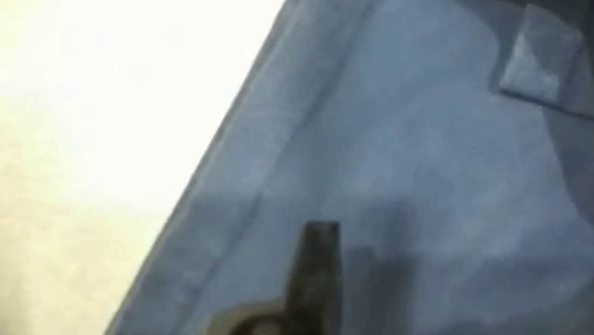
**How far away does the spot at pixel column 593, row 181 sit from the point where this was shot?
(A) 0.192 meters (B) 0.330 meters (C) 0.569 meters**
A

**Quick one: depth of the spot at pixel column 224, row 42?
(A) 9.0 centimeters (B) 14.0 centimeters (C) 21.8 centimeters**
C

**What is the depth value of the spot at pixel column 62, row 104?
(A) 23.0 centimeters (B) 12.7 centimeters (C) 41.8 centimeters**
A

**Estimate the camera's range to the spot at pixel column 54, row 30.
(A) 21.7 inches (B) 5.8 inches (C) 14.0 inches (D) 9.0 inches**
D

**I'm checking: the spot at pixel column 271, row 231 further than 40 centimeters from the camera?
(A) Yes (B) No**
B

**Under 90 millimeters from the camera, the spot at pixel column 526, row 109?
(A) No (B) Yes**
A

